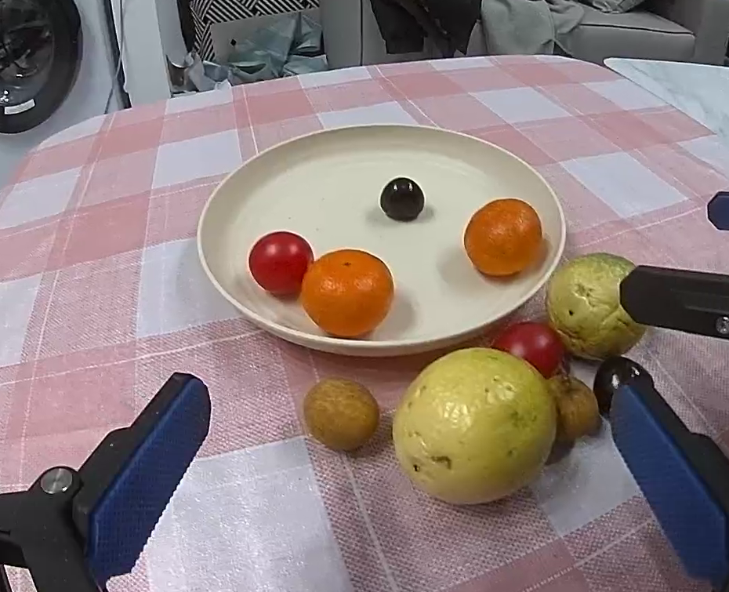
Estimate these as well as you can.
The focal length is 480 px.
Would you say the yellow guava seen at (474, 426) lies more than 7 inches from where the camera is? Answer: No.
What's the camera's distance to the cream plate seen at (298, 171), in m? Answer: ~0.31 meters.
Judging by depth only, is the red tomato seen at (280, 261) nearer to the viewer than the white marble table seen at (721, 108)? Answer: Yes.
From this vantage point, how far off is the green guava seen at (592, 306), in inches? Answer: ~7 inches.
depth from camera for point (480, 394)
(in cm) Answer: ~14 centimeters.
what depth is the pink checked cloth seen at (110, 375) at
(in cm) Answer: ~21 centimeters.
